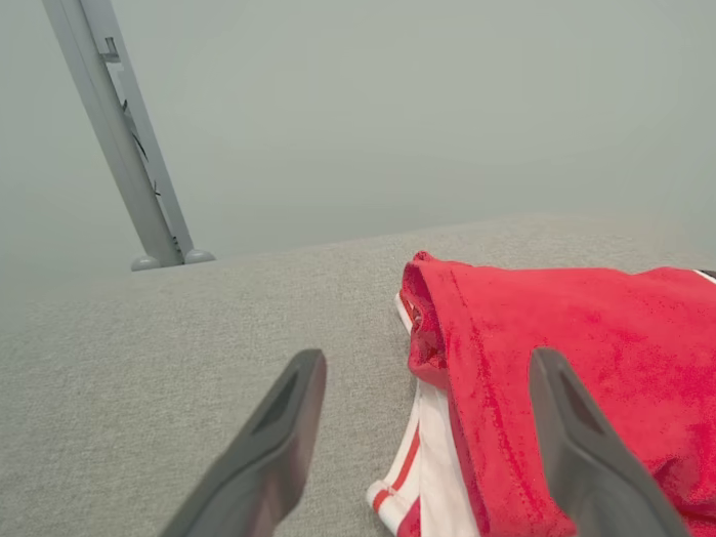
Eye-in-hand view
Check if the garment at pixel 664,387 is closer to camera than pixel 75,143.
Yes

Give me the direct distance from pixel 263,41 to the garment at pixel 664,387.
About 58.6 centimeters apart.

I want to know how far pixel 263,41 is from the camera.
The depth is 62.0 centimeters.

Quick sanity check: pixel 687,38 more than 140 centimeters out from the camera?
No

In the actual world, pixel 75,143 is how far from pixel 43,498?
They're about 56.7 centimeters apart.

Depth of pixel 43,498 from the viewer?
I'd estimate 19.9 centimeters.

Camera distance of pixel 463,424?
It's 15.5 centimeters away.

